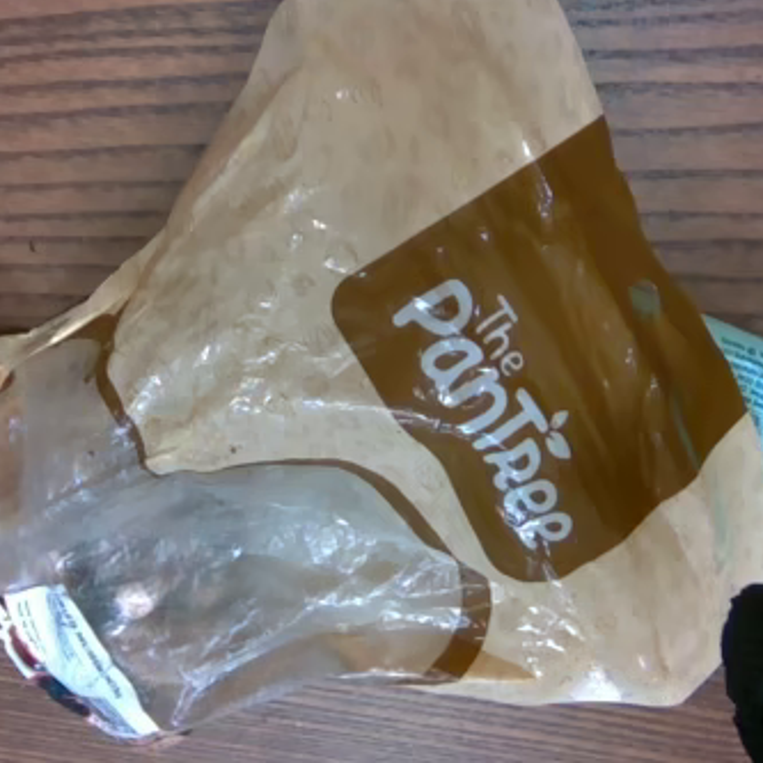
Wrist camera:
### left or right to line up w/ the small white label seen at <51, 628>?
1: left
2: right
1

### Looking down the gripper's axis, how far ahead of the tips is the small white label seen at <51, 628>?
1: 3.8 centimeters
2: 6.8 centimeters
2

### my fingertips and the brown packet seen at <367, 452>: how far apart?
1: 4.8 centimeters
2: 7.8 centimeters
1

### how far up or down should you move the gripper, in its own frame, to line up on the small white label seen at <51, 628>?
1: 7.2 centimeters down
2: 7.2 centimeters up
1

